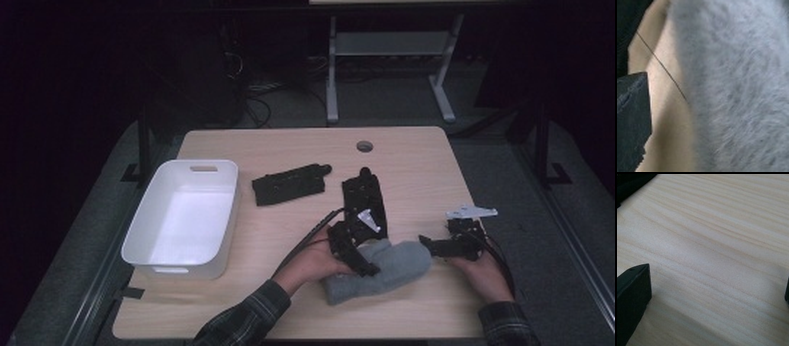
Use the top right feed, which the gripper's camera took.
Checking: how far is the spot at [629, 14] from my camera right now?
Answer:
11.7 cm
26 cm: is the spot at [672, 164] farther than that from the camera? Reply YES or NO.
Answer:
NO
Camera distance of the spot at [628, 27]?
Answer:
11.6 cm
